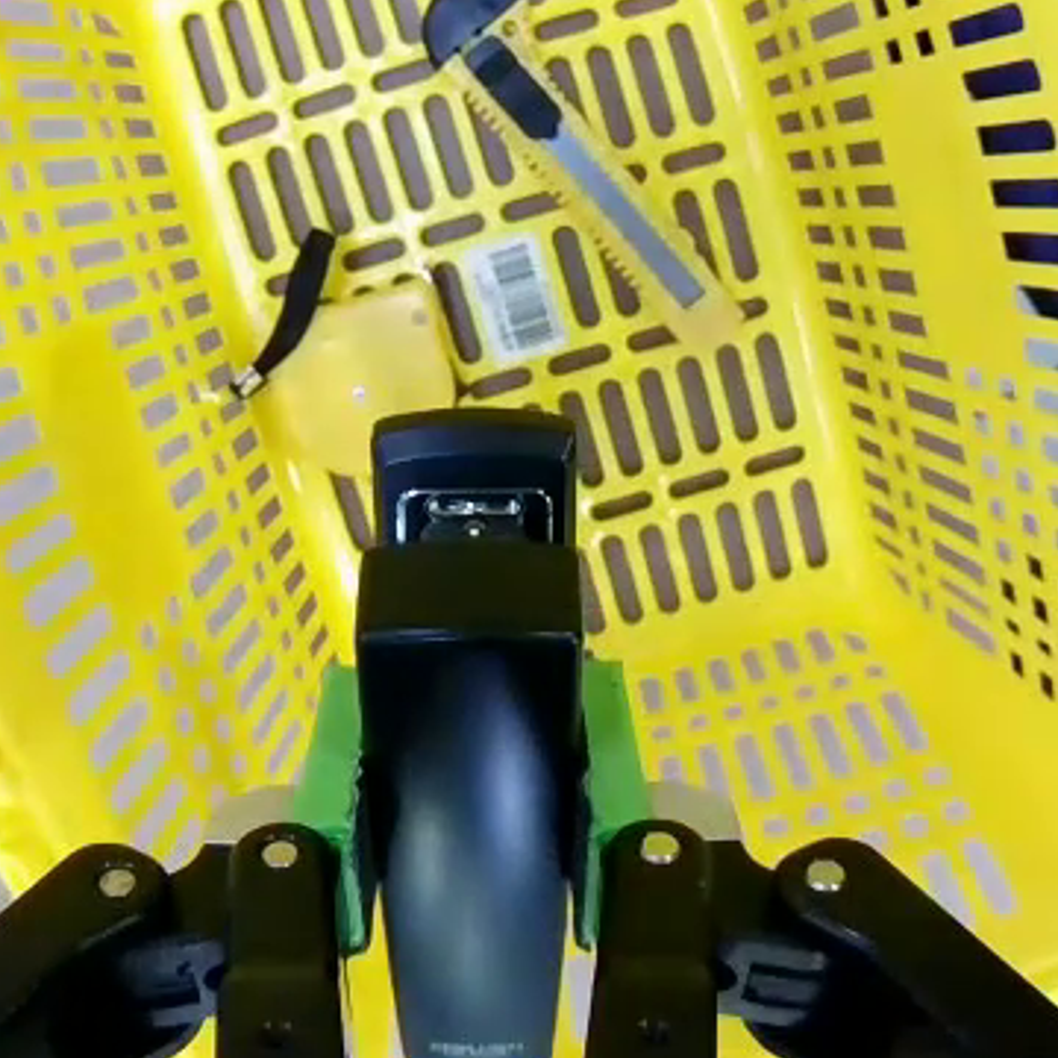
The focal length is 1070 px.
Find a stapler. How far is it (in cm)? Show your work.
Location: (465, 759)
Edges: (360, 739), (586, 739)
Span in the image = 586 - 360 = 226 px
Real span ≈ 2.6 cm
Distance = focal length · real span / span in the image = 1070 · 2.6 / 226 = 12.3 cm
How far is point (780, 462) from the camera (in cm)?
36.0
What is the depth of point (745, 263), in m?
0.35
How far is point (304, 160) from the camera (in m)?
0.34
